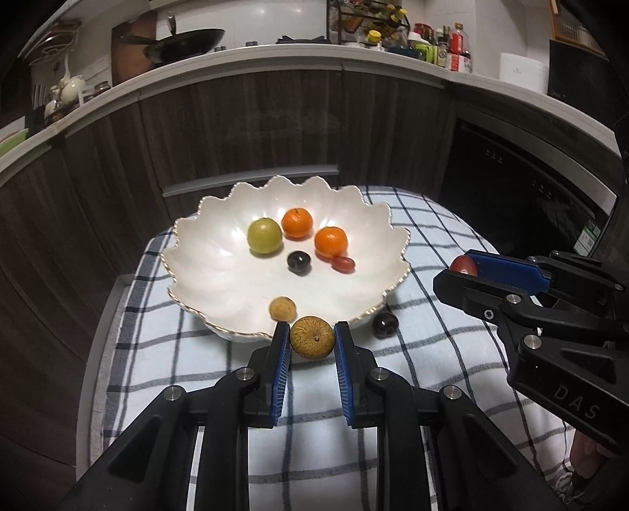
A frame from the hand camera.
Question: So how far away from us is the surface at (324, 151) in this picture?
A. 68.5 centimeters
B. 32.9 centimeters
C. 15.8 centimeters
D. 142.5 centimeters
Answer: A

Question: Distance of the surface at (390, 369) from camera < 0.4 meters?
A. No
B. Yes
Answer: B

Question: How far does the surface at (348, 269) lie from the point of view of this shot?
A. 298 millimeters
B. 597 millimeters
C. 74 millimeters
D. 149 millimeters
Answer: A

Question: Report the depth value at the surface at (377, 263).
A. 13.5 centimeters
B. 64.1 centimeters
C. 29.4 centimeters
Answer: C

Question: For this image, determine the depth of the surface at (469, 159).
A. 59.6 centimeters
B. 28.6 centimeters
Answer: A

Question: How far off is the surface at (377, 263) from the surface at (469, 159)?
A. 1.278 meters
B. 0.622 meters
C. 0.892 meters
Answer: B

